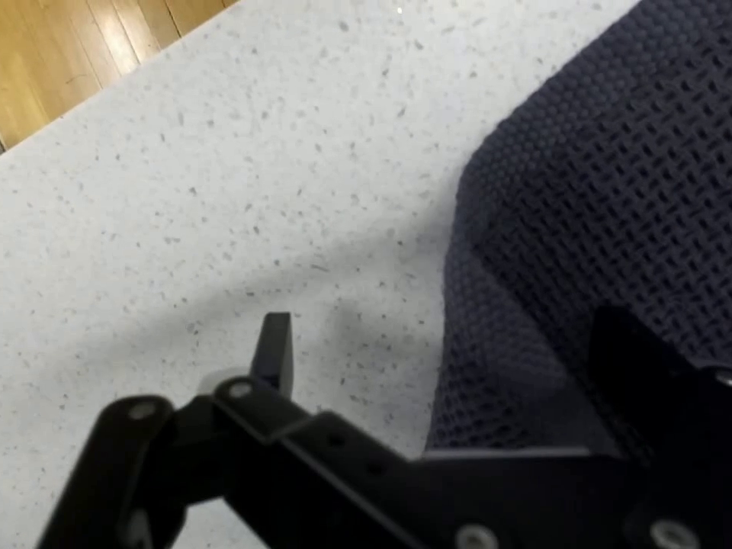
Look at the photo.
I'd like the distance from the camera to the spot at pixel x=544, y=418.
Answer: The depth is 15.4 cm.
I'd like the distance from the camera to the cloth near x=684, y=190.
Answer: The depth is 15.1 cm.
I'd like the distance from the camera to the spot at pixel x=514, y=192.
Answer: The depth is 16.2 cm.
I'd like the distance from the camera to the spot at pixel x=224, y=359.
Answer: The depth is 21.8 cm.
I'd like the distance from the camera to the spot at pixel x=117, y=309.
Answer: The depth is 22.7 cm.
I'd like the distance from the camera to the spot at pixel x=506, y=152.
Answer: The depth is 15.9 cm.
